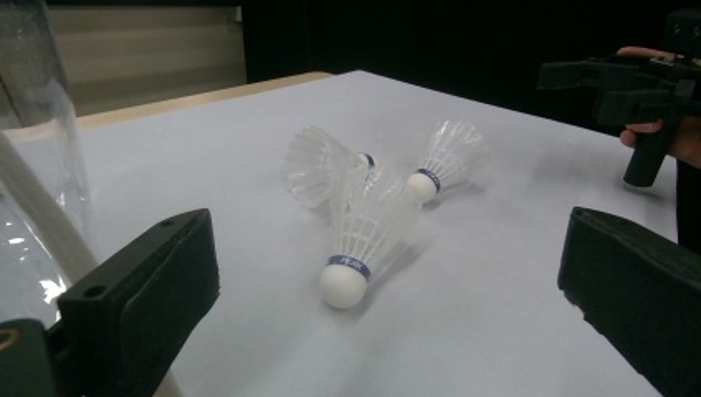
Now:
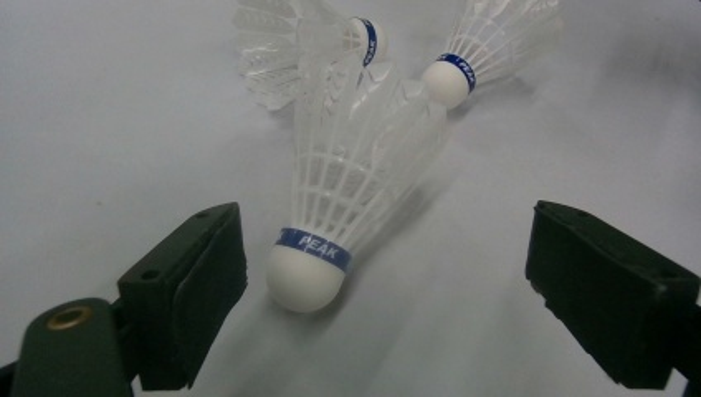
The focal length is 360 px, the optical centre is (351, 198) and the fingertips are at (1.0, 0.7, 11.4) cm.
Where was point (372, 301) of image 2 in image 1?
[388, 307]
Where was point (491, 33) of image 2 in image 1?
[445, 155]
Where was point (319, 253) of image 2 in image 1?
[352, 266]
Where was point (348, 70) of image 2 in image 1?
[360, 172]
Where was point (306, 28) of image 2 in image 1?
[334, 157]
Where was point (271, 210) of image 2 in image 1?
[317, 261]
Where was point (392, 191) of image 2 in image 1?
[391, 235]
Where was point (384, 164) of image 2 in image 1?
[384, 218]
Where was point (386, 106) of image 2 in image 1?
[383, 188]
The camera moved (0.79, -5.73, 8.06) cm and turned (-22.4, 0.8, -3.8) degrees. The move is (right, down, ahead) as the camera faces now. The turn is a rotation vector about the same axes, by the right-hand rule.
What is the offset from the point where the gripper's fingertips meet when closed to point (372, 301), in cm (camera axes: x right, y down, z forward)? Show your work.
Same point in image 1: (388, 307)
Lens distortion: small
Corrected for the turn = (388, 307) rotated by (22.4, -0.8, 3.8) degrees = (379, 165)
Parallax in y = 165 - 301 = -136 px
Pixels from centre = 165 - 198 = -33 px
Depth = (focal length * move down - pixels from centre * move ahead) / parallax = (360 * (-5.73) - (-33) * 8.06) / (-136) = (-2062.8 - (-265.98)) / (-136) = -1796.82 / (-136) = 13.2 cm
Right of the camera = (x - centre x) * depth / focal length = (372 - 351) * 13.2 / 360 = 0.8 cm
Down from the camera = (y - centre y) * depth / focal length = (301 - 198) * 13.2 / 360 = 3.8 cm
Offset = (right, down, depth) - fingertips = (0.8, 3.8, 13.2) - (1.0, 0.7, 11.4) = (-0.2, 3.1, 1.8) cm
Between the fingers? no
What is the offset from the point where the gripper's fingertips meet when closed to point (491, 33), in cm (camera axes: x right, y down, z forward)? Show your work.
Same point in image 1: (445, 155)
Lens distortion: small
Corrected for the turn = (445, 155) rotated by (22.4, -0.8, 3.8) degrees = (460, 5)
Parallax in x = 460 - 491 = -31 px
Pixels from centre = 460 - 351 = 109 px
Depth = (focal length * move right - pixels from centre * move ahead) / parallax = (360 * 0.79 - 109 * 8.06) / (-31) = (284.4 - 878.54) / (-31) = -594.14 / (-31) = 19.2 cm
Right of the camera ≈ 7.6 cm
Down from the camera ≈ -8.9 cm
Offset = (right, down, depth) - fingertips = (7.6, -8.9, 19.2) - (1.0, 0.7, 11.4) = (6.6, -9.6, 7.8) cm
Between the fingers? no
